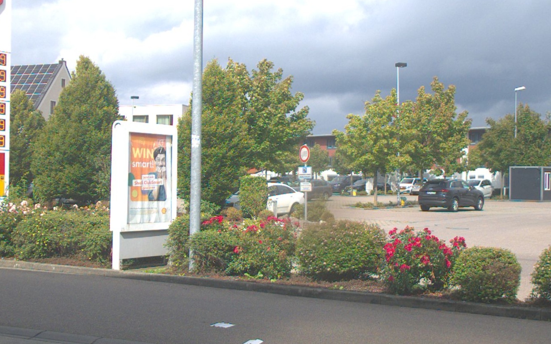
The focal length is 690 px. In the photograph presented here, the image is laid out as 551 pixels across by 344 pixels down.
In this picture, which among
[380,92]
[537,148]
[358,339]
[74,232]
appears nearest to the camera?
[358,339]

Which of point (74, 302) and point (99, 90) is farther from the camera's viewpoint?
point (99, 90)

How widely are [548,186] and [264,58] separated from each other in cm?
2754

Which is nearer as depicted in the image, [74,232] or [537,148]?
[74,232]

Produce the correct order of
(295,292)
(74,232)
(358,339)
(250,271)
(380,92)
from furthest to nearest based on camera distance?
(380,92) → (74,232) → (250,271) → (295,292) → (358,339)

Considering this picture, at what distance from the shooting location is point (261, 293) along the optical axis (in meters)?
10.1

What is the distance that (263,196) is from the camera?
2527 centimetres

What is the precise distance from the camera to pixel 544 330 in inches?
303

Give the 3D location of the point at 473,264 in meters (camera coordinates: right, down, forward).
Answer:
(2.56, 1.15, 9.06)

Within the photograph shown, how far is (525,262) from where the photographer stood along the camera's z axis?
29.9 ft

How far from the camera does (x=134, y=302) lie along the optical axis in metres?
9.23

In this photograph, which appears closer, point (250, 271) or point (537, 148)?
point (250, 271)

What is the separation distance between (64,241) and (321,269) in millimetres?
5647

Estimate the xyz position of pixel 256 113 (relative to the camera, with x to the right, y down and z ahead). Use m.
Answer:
(-0.85, -2.45, 30.63)

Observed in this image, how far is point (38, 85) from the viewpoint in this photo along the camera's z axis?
77840mm

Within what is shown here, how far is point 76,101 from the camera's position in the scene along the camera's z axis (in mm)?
32441

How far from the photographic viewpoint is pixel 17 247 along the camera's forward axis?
46.8 ft

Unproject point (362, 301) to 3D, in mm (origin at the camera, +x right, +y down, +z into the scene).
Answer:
(1162, 1664, 9345)

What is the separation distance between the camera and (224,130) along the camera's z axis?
26.3 m

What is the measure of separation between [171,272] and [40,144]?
23345mm

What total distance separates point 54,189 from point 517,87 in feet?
122

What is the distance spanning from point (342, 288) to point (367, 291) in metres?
0.47

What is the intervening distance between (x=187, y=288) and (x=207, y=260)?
1218mm
